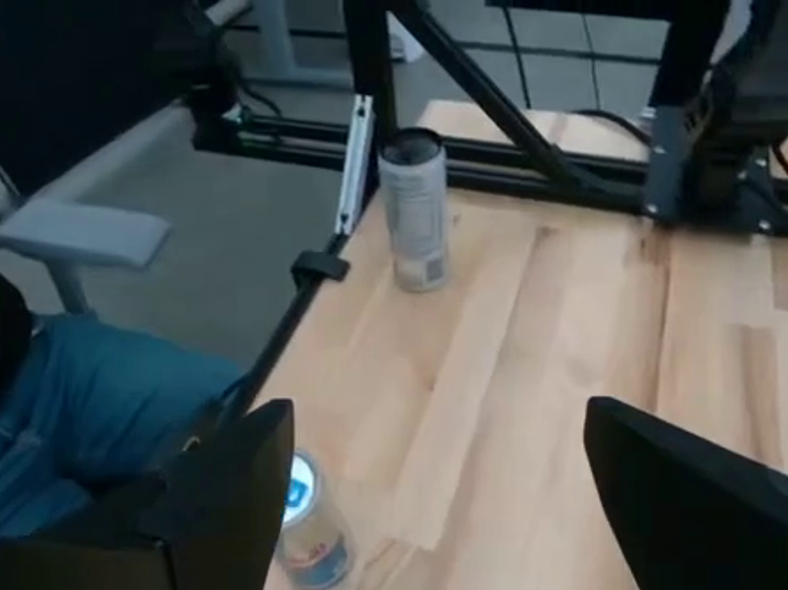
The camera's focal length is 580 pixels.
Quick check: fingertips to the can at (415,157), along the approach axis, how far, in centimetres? Approximately 39.5 cm.
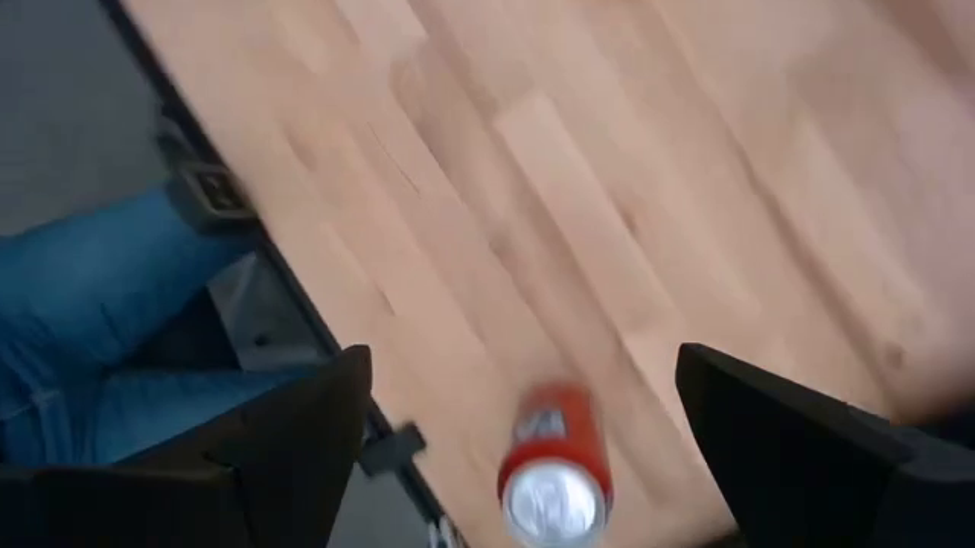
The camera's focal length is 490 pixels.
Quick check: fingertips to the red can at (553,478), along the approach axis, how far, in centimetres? Approximately 11.2 cm.
